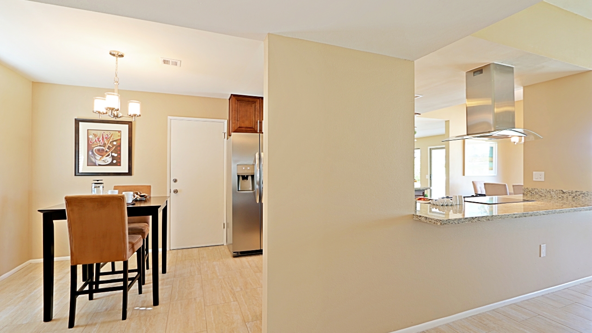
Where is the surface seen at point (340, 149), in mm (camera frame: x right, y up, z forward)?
(312, 121, 1949)

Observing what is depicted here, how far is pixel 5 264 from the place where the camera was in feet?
10.3

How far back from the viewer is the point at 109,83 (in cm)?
370

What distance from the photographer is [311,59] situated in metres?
1.86

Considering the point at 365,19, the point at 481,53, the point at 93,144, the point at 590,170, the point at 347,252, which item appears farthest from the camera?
the point at 93,144

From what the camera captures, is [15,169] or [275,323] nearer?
[275,323]

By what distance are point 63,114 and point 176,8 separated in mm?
3418

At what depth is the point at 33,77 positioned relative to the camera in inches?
137

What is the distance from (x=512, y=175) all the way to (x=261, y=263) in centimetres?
660

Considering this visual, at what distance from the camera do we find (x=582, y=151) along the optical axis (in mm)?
2869

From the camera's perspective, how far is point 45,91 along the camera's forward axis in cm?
371

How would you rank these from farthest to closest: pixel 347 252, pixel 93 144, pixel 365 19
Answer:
pixel 93 144, pixel 347 252, pixel 365 19

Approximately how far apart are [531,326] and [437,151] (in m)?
7.55

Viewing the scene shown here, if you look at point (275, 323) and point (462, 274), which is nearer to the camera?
point (275, 323)

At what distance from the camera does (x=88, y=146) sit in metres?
3.88

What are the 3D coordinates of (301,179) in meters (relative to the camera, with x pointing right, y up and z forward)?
(0.04, -0.09, 1.84)

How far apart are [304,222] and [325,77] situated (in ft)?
3.22

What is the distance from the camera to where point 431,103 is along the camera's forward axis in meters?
4.20

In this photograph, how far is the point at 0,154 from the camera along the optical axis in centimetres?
305

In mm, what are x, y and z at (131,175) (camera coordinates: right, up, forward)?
(-2400, -138, 4062)

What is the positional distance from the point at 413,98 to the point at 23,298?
12.9ft

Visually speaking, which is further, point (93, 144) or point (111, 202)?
point (93, 144)

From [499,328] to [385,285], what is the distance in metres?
0.99
